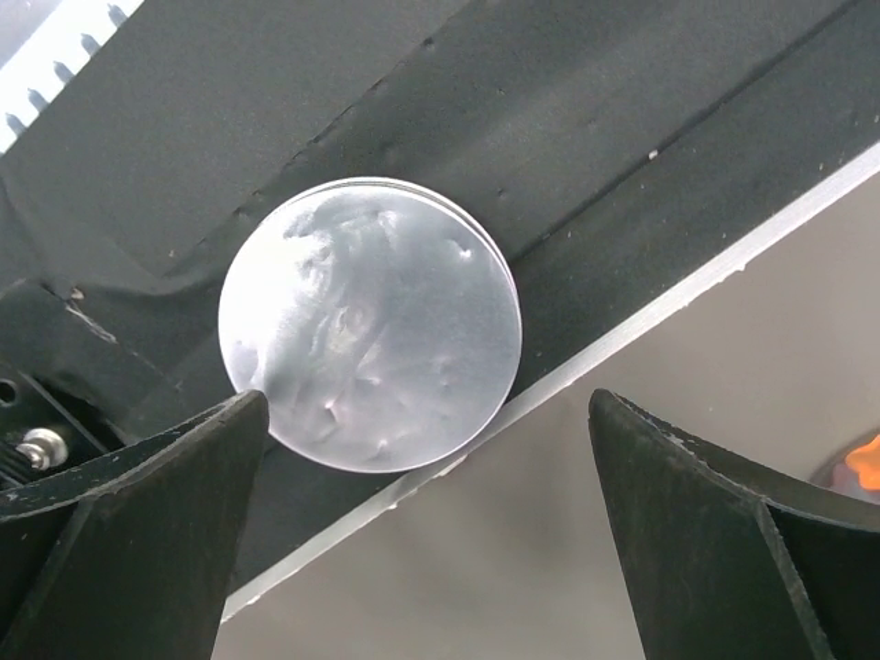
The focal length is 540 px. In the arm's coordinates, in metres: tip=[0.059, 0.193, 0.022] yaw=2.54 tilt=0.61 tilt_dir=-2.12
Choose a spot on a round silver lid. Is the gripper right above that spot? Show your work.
Round silver lid: at (371, 308)
Where the gripper would land: (426, 407)
Offset right in the image ≈ -0.012 m
Offset up in the image ≈ 0.030 m
Image right, in the arm's axes = (cos(yaw), sin(yaw)) = (cos(2.54), sin(2.54)) = (-0.824, 0.566)
Image up, in the arm's axes = (-sin(yaw), cos(yaw)) = (-0.566, -0.824)
Move = offset right × image right + offset up × image up = -0.012 × (-0.824, 0.566) + 0.030 × (-0.566, -0.824) = (-0.007, -0.032) m
Goal = tip + move = (0.059, 0.193) + (-0.007, -0.032) = (0.052, 0.161) m
Length of the move = √((-0.007)² + (-0.032)²) = 0.033 m
Lined up (within 0.02 m)? 0.033 ≥ 0.02, so no
